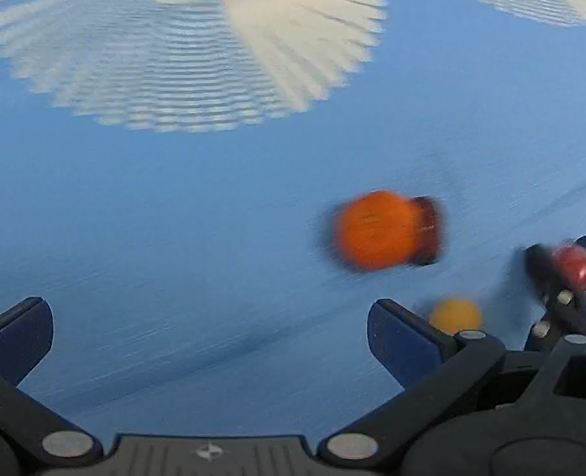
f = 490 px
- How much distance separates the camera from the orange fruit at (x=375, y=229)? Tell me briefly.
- 217 millimetres, roughly.
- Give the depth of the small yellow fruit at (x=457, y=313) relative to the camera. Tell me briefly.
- About 216 millimetres from the camera.
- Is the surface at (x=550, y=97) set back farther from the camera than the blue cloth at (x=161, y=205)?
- Yes.
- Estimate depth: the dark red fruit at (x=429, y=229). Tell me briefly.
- It's 221 millimetres away.
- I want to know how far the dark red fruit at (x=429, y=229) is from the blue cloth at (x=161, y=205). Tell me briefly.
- roughly 129 millimetres
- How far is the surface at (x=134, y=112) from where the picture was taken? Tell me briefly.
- I'd estimate 248 millimetres.
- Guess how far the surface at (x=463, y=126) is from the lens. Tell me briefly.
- It's roughly 272 millimetres from the lens.
